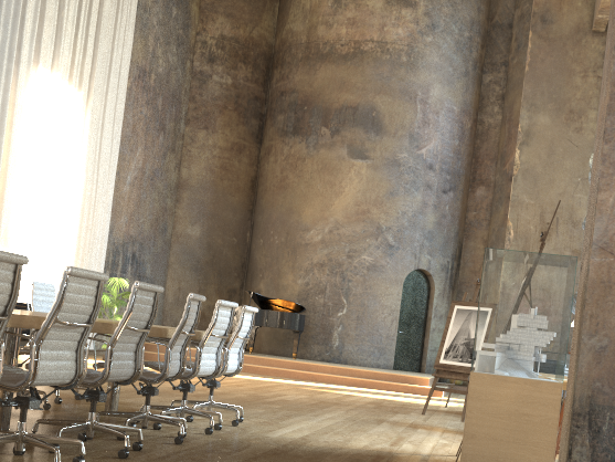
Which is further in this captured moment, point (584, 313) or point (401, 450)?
point (401, 450)

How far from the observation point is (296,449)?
6.95 meters

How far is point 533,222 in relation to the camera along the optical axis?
1410 cm

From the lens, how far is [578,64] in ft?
46.9

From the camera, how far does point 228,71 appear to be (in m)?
22.9

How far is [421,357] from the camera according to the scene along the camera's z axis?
2162 cm

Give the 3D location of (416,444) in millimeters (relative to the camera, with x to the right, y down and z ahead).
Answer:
(956, 1864, 8343)

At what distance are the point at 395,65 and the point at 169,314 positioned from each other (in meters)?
7.46

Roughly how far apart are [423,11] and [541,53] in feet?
25.4

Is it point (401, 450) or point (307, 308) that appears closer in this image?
point (401, 450)

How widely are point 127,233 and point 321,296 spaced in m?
4.43

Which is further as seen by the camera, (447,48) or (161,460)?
(447,48)

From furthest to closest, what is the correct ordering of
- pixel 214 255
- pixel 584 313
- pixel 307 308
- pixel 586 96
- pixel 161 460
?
pixel 214 255 > pixel 307 308 > pixel 586 96 > pixel 584 313 > pixel 161 460

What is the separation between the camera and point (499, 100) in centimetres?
2291

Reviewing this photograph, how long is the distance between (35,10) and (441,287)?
430 inches

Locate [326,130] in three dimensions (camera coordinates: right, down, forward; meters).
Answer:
(0.41, -2.18, 21.62)

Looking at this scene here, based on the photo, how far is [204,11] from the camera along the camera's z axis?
74.6ft

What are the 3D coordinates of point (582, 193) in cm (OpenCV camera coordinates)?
(395, -52, 1402)

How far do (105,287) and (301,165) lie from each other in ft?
18.2

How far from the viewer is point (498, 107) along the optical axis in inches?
901

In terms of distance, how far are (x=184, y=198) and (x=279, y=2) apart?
5436mm

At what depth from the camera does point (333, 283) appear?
2107 centimetres

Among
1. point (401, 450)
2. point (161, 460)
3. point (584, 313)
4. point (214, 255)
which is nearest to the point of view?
point (161, 460)
